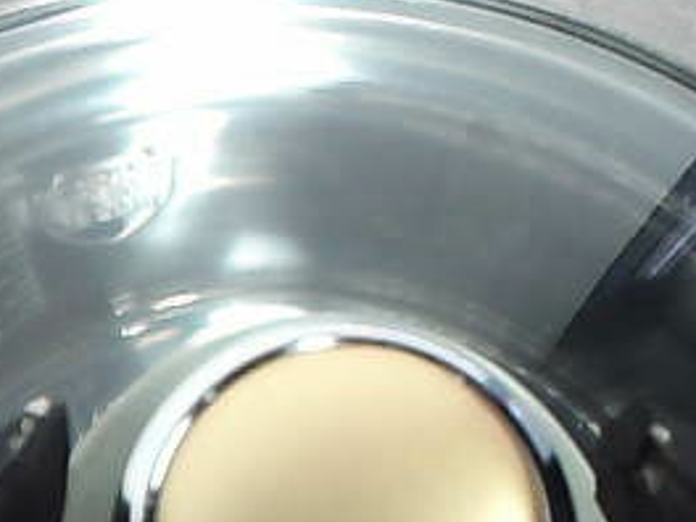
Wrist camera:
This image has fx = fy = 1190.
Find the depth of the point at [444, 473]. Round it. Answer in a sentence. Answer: The point at [444, 473] has a depth from the camera of 12 cm.
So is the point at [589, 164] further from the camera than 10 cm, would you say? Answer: Yes
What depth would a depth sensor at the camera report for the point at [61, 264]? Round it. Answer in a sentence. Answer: Looking through the camera, the point at [61, 264] is about 23 cm away.
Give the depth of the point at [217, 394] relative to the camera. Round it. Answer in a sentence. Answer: In this image, the depth of the point at [217, 394] is roughly 12 cm.
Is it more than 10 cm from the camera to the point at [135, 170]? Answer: Yes
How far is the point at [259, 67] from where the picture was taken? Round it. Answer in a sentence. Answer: The point at [259, 67] lies at roughly 23 cm from the camera.
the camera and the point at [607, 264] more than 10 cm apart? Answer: Yes
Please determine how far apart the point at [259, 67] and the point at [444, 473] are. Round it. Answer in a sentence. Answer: The point at [444, 473] lies at a distance from the point at [259, 67] of about 12 cm.
